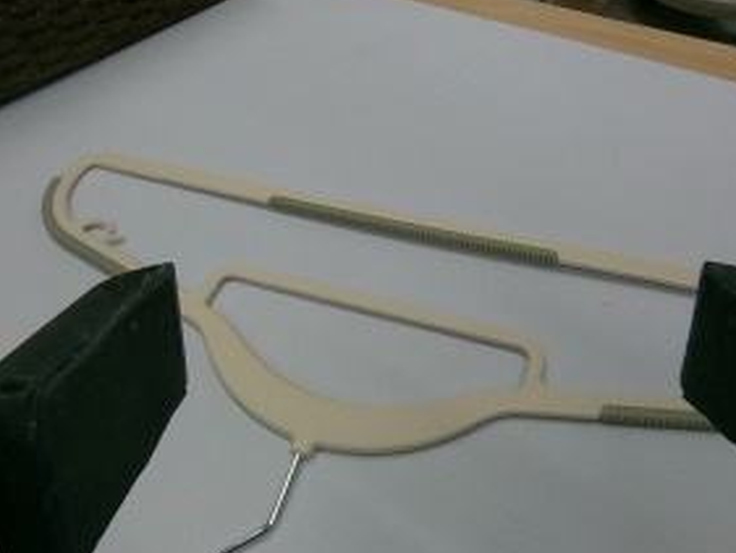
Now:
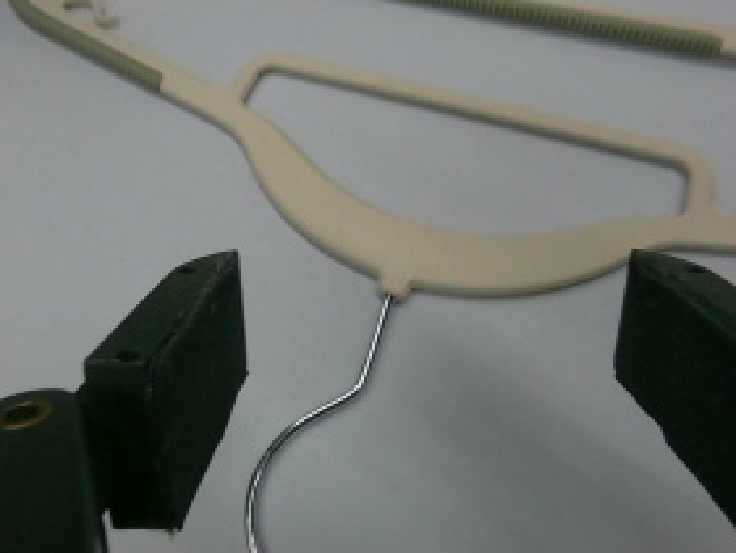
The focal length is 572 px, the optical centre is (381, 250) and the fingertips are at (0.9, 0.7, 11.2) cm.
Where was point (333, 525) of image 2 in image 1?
out of view
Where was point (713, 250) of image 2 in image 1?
[540, 416]
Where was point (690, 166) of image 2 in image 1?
[528, 350]
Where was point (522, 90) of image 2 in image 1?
[414, 293]
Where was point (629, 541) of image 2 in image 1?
out of view
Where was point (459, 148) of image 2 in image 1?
[364, 338]
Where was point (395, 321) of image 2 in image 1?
[301, 474]
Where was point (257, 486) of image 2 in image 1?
out of view
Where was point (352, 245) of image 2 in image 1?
[275, 414]
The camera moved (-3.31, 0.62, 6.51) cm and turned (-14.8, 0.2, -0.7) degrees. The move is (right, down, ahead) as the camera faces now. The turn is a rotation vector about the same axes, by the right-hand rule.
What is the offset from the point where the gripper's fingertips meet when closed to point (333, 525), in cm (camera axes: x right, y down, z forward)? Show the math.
In image 1: out of view, so can't triangulate
Depth ≈ 12.7 cm
Right of the camera = (x - centre x) × depth / focal length = (333 - 381) × 12.7 / 572 = -1.1 cm
Down from the camera = (y - centre y) × depth / focal length = (525 - 250) × 12.7 / 572 = 6.1 cm
Offset = (right, down, depth) - fingertips = (-1.1, 6.1, 12.7) - (0.9, 0.7, 11.2) = (-2.0, 5.4, 1.5) cm
Between the fingers? no
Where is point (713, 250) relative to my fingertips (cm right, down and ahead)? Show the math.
In image 1: (540, 416)
Lens distortion: small
With the camera's turn undone = (540, 416) rotated by (14.8, -0.2, 0.7) degrees = (531, 266)
Parallax in x = 531 - 713 = -182 px
Pixels from centre = 531 - 381 = 150 px
Depth = (focal length × move right - pixels from centre × move ahead) / parallax = (572 × (-3.31) - 150 × 6.51) / (-182) = (-1893.32 - 976.5) / (-182) = -2869.82 / (-182) = 15.8 cm
Right of the camera = (x - centre x) × depth / focal length = (713 - 381) × 15.8 / 572 = 9.2 cm
Down from the camera = (y - centre y) × depth / focal length = (250 - 250) × 15.8 / 572 = 0.0 cm
Offset = (right, down, depth) - fingertips = (9.2, 0.0, 15.8) - (0.9, 0.7, 11.2) = (8.3, -0.7, 4.6) cm
Between the fingers? no
